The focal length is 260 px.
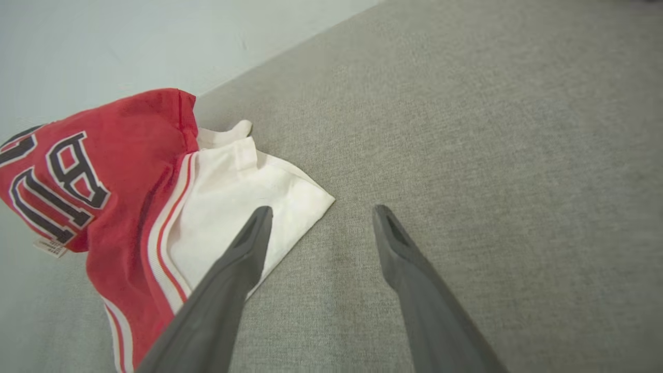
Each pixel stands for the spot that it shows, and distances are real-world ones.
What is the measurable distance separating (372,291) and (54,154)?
22.0cm

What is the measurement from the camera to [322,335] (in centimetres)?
12.5

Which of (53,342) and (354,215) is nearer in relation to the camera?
(354,215)

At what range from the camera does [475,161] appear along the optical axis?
0.13 metres

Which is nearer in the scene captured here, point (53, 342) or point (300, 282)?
point (300, 282)

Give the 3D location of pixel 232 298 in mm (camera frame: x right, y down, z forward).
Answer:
(-29, 27, 75)

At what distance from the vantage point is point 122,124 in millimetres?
189

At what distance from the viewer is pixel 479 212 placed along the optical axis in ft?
0.38

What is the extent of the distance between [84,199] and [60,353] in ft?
0.70

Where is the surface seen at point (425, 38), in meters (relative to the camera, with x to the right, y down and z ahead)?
(0.075, -0.136, 0.199)

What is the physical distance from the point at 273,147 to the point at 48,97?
73.3 cm

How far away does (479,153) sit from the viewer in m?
0.13

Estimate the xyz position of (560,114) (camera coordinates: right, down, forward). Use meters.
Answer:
(0.111, -0.046, 0.119)

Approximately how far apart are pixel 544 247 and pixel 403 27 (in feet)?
0.72

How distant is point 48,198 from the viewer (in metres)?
0.16

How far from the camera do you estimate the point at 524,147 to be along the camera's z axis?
11.9 centimetres

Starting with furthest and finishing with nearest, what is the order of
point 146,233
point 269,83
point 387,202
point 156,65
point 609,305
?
point 156,65
point 269,83
point 146,233
point 387,202
point 609,305

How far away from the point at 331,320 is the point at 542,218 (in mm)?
103

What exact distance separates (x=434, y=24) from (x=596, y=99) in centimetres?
13.9

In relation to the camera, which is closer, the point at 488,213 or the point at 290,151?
the point at 488,213

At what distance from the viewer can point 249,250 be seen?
3.44 inches

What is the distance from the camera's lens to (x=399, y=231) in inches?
3.73

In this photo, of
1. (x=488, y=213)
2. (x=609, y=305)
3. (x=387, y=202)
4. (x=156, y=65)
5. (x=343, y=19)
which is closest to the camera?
(x=609, y=305)
